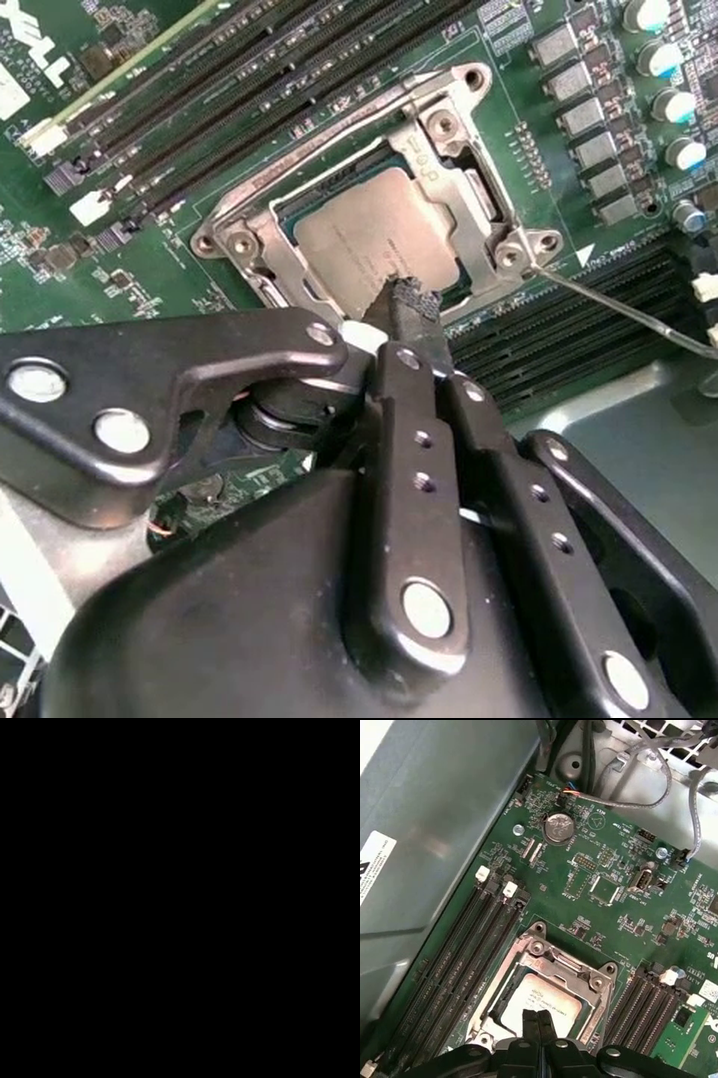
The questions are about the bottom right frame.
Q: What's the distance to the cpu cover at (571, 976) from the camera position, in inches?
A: 7.7 inches
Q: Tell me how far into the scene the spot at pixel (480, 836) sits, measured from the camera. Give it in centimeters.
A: 19.9 centimeters
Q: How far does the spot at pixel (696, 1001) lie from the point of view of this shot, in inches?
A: 7.3 inches
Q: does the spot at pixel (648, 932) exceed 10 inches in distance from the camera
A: no
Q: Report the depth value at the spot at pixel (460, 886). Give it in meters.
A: 0.203 meters
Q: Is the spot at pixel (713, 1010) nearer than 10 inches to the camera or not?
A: yes
